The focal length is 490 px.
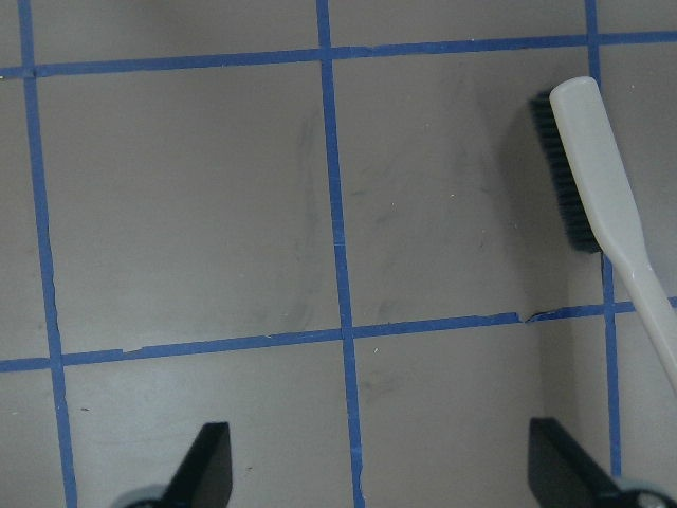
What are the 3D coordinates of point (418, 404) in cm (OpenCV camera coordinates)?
(6.5, 13.7, 43.3)

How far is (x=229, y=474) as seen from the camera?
0.470ft

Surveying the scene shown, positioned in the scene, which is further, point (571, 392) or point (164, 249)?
point (571, 392)

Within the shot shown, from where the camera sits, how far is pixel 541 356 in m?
0.439

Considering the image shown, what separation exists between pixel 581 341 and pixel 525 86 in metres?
0.233

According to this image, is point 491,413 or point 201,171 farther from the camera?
point 491,413

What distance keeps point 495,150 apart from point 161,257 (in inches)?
11.87

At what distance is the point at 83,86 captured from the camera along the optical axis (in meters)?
0.400

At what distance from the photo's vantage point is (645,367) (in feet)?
1.467

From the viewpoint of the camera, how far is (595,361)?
443 millimetres

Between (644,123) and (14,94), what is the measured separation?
54.0 cm

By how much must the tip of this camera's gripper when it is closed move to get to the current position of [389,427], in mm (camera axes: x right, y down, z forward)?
(29, 96, 273)

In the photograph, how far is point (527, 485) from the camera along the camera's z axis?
17.49 inches

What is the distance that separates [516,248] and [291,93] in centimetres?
23.7

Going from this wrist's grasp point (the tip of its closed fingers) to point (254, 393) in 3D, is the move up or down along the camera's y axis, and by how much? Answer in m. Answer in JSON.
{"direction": "down", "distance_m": 0.063}

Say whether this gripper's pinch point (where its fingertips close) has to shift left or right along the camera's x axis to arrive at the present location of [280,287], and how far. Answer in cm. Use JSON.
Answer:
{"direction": "left", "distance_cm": 6.6}

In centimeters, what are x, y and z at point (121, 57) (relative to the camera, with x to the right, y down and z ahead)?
(-18.4, -15.9, 40.1)

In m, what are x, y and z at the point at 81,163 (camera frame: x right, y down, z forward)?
(-0.217, -0.072, 0.403)

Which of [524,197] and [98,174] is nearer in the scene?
[98,174]

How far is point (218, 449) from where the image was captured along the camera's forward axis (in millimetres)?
130

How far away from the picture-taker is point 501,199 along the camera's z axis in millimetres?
430

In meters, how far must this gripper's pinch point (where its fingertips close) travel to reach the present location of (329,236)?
0.272

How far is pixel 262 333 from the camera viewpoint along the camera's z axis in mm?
421

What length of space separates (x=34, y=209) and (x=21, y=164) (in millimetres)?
38

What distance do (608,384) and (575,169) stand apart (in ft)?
0.669
